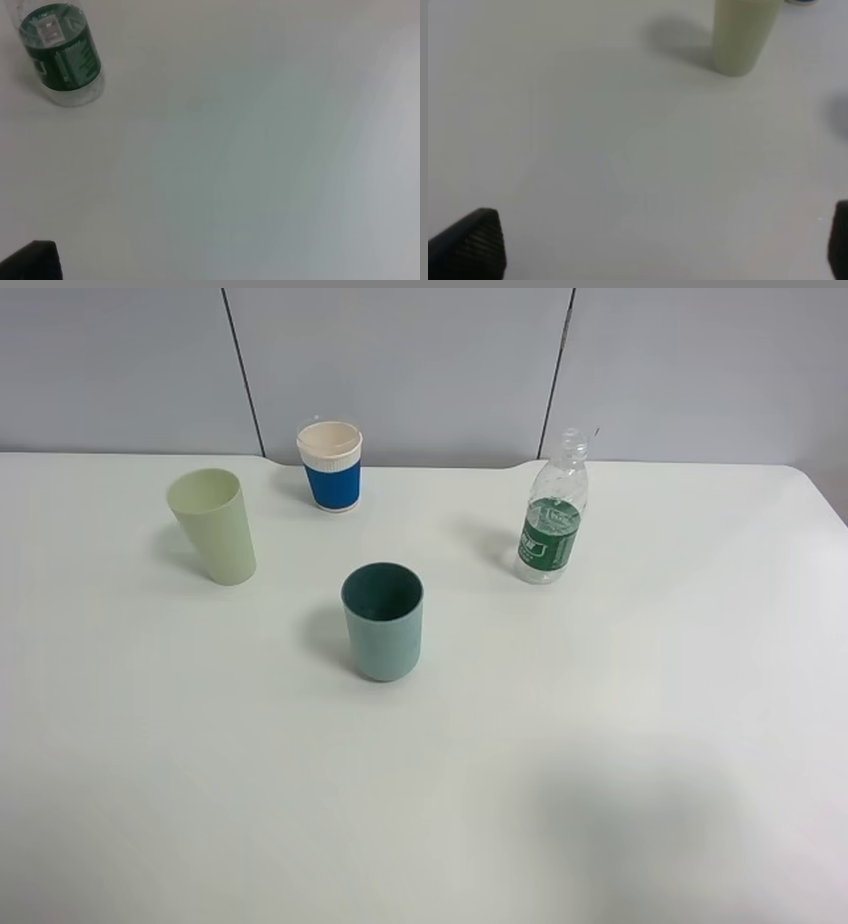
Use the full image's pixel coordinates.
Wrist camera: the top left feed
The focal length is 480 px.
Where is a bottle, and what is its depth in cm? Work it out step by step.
Location: (59, 49)
Edges: (23, 44), (86, 20)
Span in the image = √((86 - 23)² + (44 - 20)²) = 67 px
Physical span ≈ 5.2 cm
Distance = focal length · physical span / span in the image = 480 · 5.2 / 67 = 37.3 cm
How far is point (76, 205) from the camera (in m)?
0.383
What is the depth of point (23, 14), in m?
0.361
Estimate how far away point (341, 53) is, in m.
0.527
